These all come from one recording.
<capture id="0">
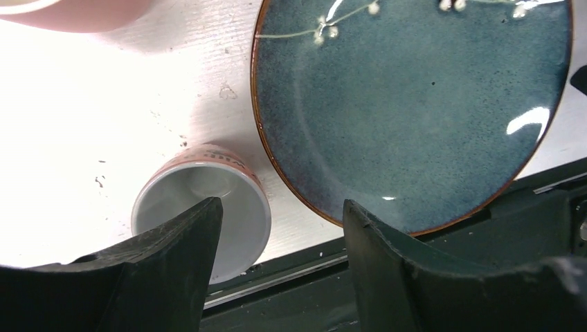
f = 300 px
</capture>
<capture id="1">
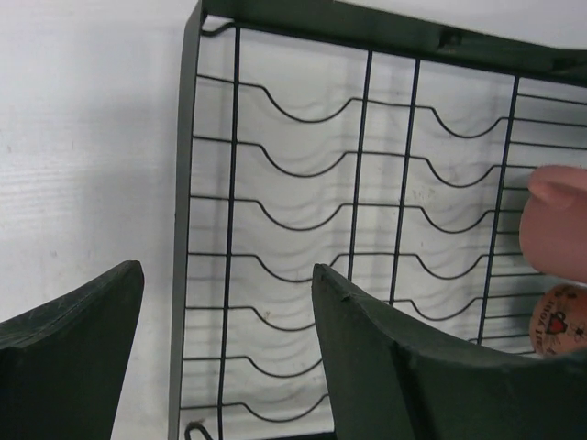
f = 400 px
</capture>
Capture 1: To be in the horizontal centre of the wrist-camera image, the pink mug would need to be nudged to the left.
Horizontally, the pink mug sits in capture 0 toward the left.
